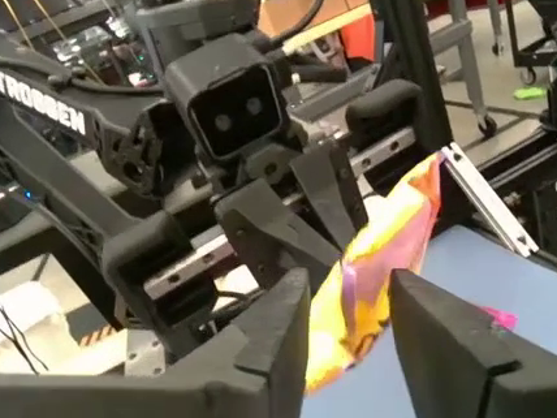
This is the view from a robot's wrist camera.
camera distance: the point at (208,35) less than the point at (86,124)?
yes
Determine whether the point at (262,344) is located at a distance greater than 9 cm from the camera.
no
Which of these is closer to the viewer: the point at (501,72) or the point at (443,4)?
the point at (443,4)
